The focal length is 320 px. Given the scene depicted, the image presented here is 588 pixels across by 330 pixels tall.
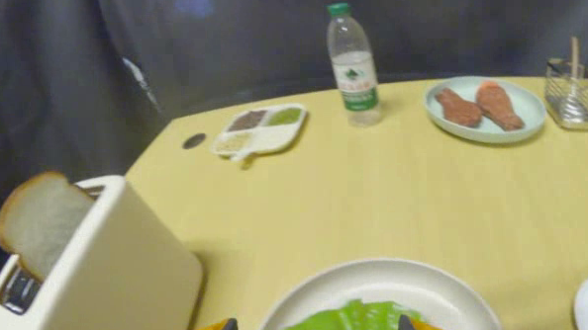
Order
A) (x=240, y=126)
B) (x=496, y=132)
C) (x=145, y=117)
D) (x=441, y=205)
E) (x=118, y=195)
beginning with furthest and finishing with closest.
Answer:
(x=145, y=117), (x=240, y=126), (x=496, y=132), (x=441, y=205), (x=118, y=195)

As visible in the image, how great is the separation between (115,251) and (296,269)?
0.185 meters

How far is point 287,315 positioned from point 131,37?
0.908m

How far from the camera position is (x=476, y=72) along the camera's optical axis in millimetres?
695

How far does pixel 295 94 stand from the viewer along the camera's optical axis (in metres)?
0.845

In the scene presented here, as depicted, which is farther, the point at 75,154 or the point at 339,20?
the point at 75,154

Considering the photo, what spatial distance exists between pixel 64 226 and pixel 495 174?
488mm

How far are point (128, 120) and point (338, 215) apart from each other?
757 mm

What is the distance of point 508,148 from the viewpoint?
0.405 m

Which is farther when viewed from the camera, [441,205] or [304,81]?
[304,81]

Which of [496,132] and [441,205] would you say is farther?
[496,132]

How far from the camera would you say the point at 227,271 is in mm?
344

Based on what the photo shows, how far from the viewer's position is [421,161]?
43.3 cm

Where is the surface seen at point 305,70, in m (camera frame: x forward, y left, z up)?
(0.802, -0.025, 0.279)

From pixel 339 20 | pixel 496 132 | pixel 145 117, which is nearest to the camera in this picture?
pixel 496 132

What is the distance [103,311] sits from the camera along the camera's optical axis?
193mm

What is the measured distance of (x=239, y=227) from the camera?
40.5 centimetres

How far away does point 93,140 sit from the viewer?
78.8 centimetres

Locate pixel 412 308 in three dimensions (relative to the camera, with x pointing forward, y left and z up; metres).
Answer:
(0.235, -0.099, -0.138)

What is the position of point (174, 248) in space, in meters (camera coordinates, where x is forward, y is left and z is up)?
(0.302, 0.122, -0.093)

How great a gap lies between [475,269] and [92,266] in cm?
33.8

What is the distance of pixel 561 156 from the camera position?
0.357 meters

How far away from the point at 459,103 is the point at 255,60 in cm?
52.2
